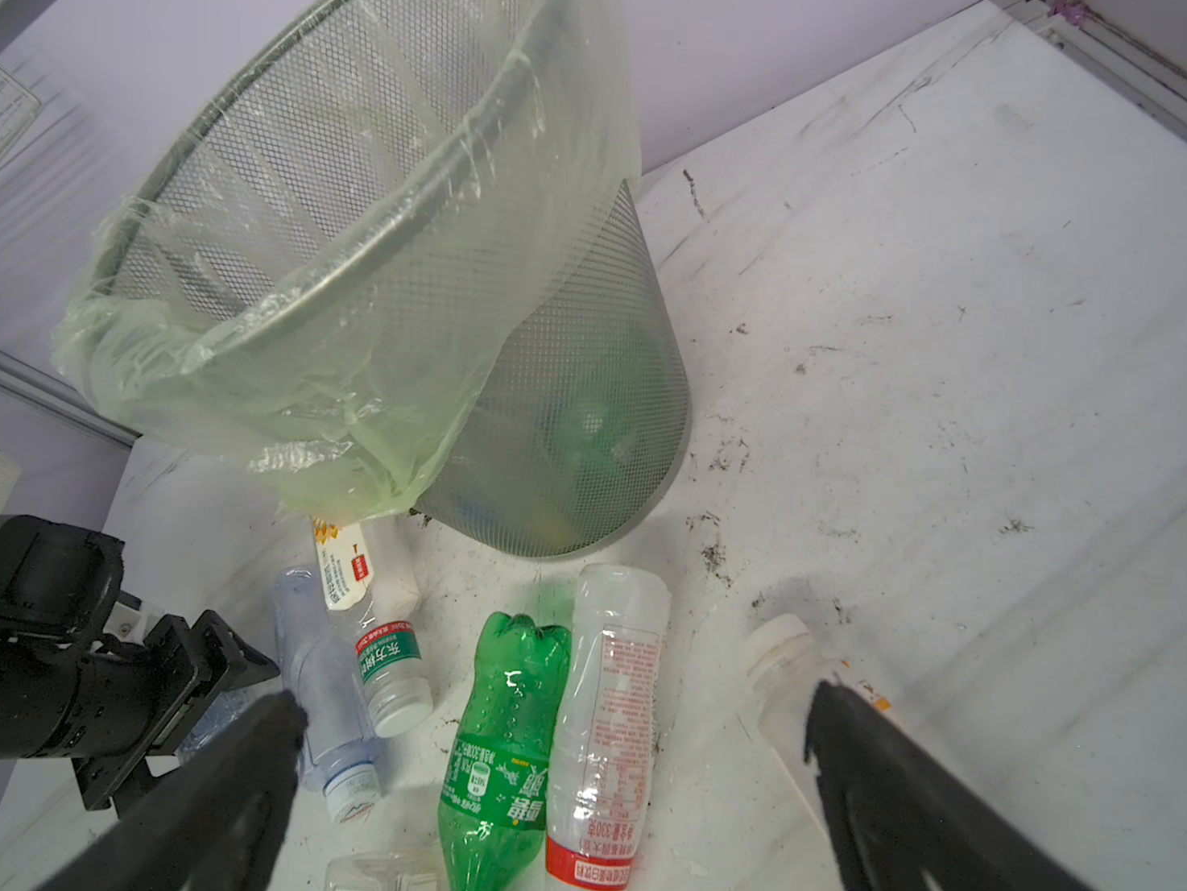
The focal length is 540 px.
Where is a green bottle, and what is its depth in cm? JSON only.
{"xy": [496, 773], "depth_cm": 29.2}
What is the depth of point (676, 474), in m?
0.391
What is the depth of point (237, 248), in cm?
33.3
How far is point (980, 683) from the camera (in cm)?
26.5
